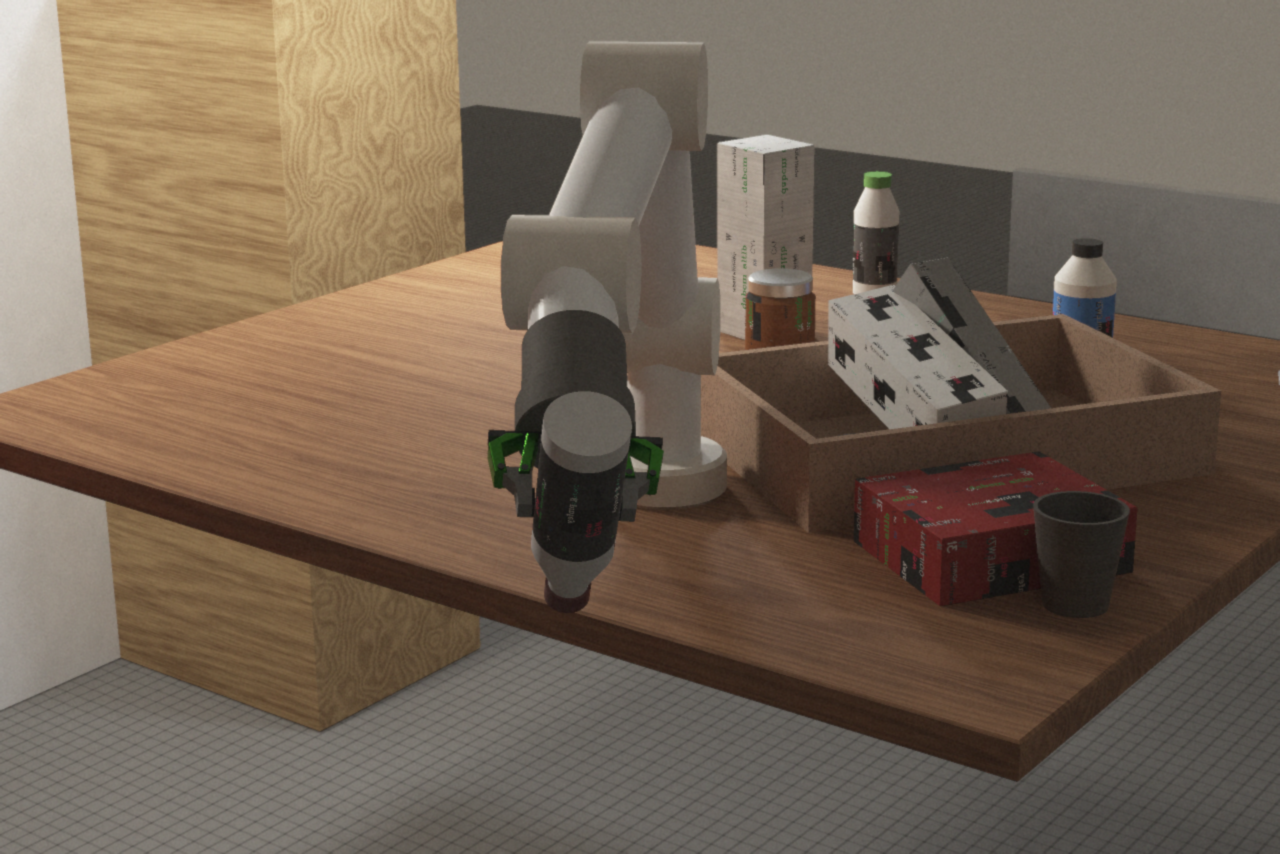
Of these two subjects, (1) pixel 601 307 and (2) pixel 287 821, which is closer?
(1) pixel 601 307

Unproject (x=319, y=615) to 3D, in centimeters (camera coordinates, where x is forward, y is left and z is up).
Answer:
(307.7, 46.8, -27.5)

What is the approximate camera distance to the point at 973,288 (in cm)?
550.1

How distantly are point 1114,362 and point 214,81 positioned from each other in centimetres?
146.4

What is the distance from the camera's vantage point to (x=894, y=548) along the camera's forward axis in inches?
63.07

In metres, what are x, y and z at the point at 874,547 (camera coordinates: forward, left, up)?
(1.634, -0.182, -0.093)

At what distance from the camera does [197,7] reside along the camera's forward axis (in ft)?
9.42

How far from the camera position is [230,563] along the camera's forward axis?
10.323 ft

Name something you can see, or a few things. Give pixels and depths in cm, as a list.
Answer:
- box [761,216]: 214.7 cm
- cup [1078,550]: 150.0 cm

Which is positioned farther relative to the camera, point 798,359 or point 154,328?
point 154,328

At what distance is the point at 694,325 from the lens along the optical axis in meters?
1.70

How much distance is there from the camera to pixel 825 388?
1.94 meters

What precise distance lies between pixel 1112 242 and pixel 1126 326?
120.20 inches

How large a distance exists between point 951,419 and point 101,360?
183.3 centimetres

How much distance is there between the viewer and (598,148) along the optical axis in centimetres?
150.1

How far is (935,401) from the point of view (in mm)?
1721

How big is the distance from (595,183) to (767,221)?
0.69 meters
